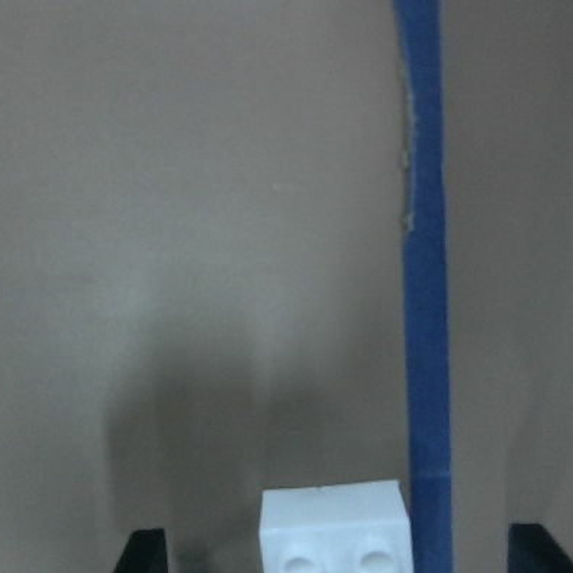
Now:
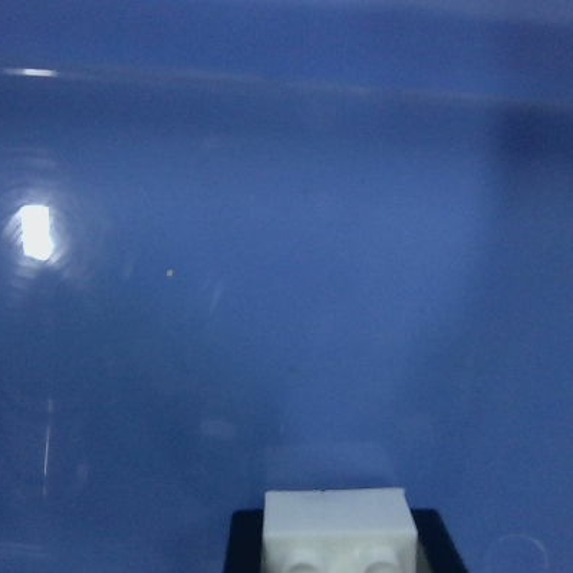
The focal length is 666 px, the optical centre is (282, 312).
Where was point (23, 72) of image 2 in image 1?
out of view
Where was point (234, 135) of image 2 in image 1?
out of view
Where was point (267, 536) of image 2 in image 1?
moved
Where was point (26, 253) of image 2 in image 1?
out of view
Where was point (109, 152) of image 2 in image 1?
out of view
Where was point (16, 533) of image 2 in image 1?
out of view
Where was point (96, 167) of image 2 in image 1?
out of view
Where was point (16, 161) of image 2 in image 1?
out of view
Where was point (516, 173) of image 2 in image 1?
out of view
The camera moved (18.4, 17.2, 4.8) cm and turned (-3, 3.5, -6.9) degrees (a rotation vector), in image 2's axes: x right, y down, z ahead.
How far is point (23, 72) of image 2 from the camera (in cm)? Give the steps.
In image 1: out of view, so can't triangulate
Depth ≈ 13.7 cm
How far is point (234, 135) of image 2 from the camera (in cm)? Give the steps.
In image 1: out of view, so can't triangulate
Depth ≈ 14.1 cm
